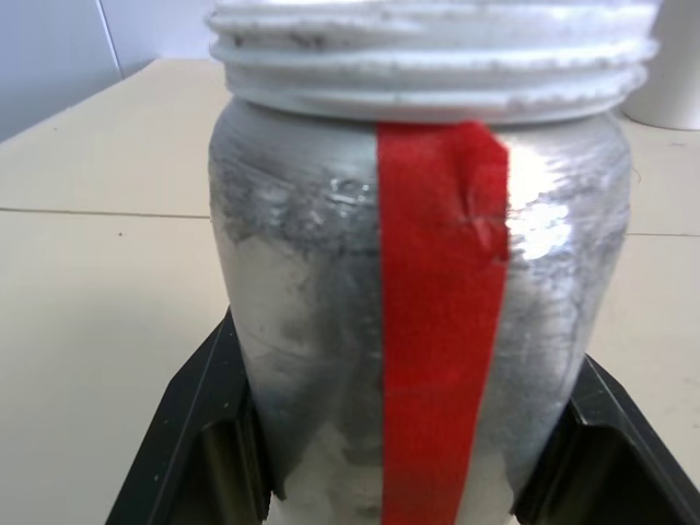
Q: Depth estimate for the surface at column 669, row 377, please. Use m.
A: 0.145 m
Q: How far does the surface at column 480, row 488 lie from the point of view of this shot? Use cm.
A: 6.0 cm
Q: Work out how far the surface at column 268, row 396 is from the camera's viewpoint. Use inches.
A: 2.3 in
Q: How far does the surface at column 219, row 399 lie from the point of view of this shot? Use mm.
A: 61 mm
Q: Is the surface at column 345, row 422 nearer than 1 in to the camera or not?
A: no
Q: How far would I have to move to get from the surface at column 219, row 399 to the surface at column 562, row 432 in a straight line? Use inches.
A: 1.9 in
